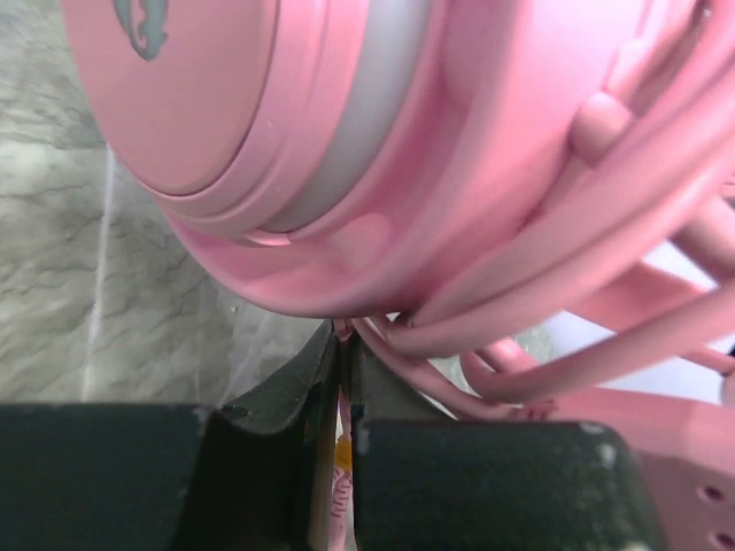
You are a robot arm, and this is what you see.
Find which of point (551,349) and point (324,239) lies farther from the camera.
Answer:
point (551,349)
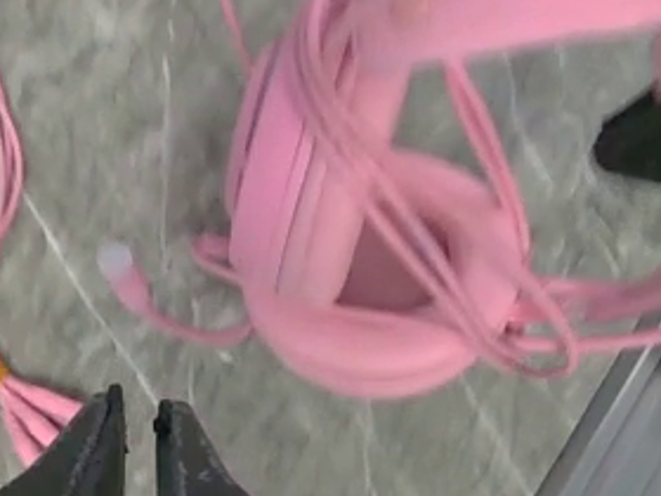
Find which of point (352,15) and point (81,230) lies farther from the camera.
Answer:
point (81,230)
